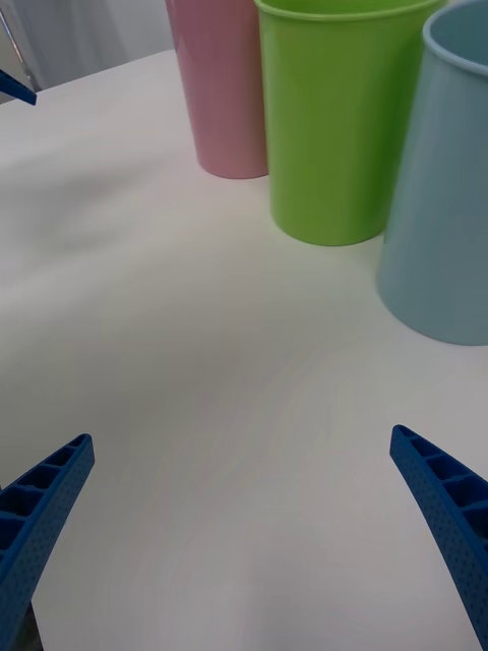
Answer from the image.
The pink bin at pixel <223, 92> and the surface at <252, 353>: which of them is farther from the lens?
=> The pink bin at pixel <223, 92> is further away.
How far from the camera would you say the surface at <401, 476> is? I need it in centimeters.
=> 29.6 centimeters from the camera.
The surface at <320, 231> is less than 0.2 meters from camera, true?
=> no
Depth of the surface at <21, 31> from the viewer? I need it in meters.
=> 2.363 meters.
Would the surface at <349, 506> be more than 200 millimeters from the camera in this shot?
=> yes
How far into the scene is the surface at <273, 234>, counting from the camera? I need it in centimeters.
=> Close to 48.0 centimeters.
